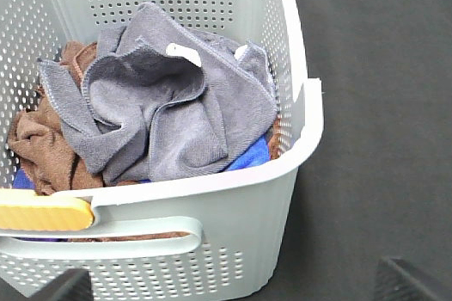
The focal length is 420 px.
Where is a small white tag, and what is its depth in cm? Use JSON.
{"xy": [174, 50], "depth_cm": 37.1}
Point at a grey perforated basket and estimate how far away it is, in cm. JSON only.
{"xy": [232, 212], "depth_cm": 23.6}
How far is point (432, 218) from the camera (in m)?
0.414
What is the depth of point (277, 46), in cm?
40.8
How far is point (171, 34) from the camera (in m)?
0.467
